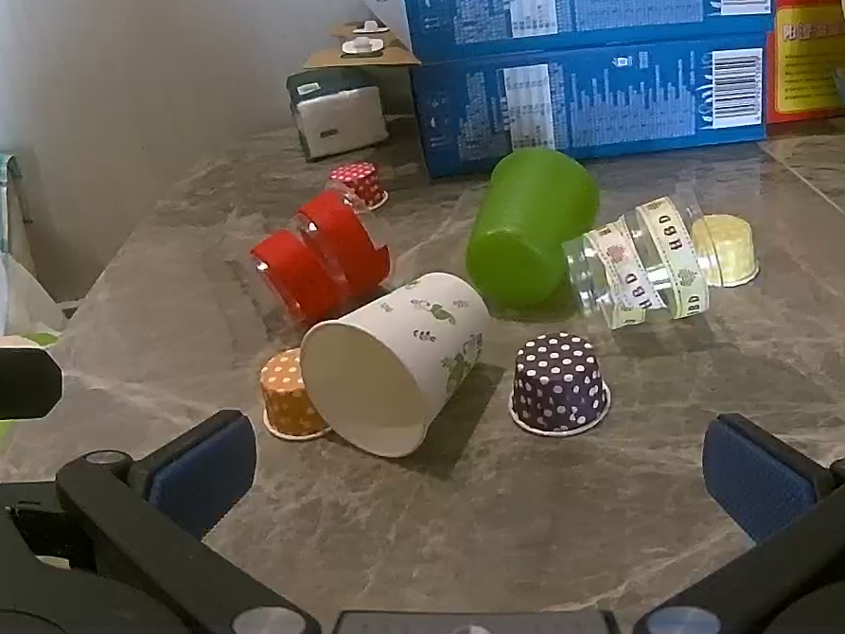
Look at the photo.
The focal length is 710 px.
<question>Would the robot find the white paper cup at pixel column 381, row 369 too wide for its fingers, which open to 3 cm?</question>
<answer>Yes</answer>
<question>Which way across the photo must the green plastic cup at pixel column 544, row 198 be dragged so that it reaches the white paper cup at pixel column 381, row 369? Answer right or left.</question>
<answer>Left</answer>
<question>The green plastic cup at pixel column 544, row 198 is the goal: which vertical direction on screen gets the white paper cup at pixel column 381, row 369 there?</question>
<answer>Up</answer>
